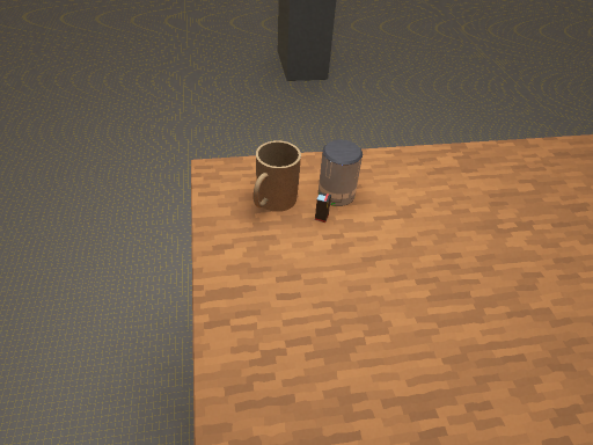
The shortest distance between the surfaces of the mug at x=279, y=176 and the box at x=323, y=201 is 4.7 centimetres.
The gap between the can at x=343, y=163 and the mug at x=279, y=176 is 4.1 centimetres.
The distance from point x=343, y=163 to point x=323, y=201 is 7.4 centimetres.
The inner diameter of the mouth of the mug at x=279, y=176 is 7.3 centimetres.
